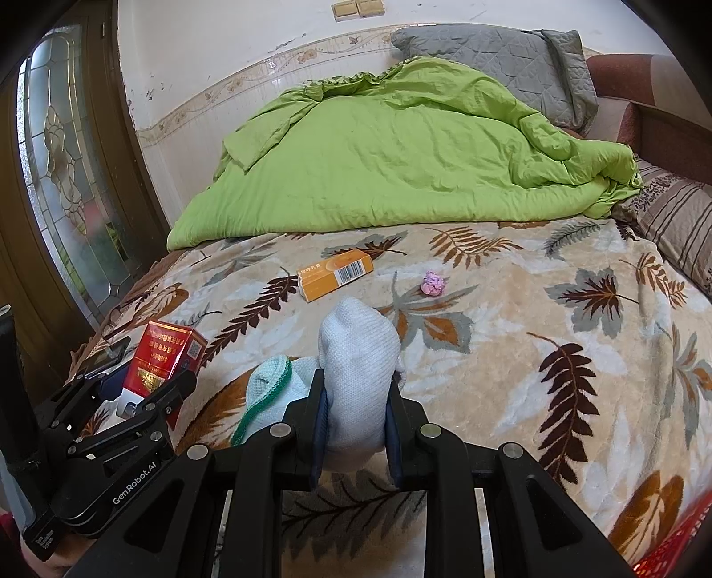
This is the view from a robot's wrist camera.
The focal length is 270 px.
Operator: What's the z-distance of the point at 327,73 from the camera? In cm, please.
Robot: about 67.3 cm
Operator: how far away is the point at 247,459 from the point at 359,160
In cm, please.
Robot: about 62.1 cm
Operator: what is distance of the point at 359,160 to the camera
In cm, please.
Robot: about 55.6 cm
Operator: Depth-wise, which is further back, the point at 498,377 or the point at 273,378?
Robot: the point at 498,377
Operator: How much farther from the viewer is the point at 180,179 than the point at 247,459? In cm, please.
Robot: about 90.9 cm
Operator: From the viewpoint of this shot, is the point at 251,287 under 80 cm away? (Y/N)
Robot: Y
